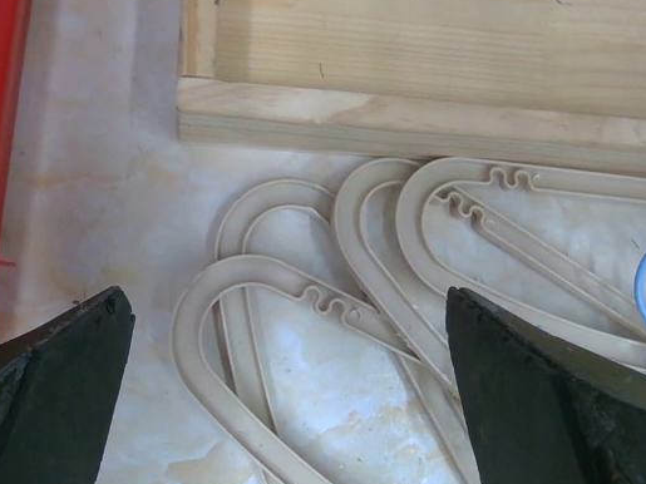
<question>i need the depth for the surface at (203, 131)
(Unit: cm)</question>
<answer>25.5 centimetres</answer>
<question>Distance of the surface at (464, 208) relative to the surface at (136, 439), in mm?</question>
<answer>212 millimetres</answer>
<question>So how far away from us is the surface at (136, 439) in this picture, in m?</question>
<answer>0.261 metres</answer>
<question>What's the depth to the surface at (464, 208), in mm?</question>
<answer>311 millimetres</answer>
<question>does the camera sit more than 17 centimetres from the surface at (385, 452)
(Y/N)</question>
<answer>Y</answer>
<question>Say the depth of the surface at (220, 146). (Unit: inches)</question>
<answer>11.1 inches</answer>
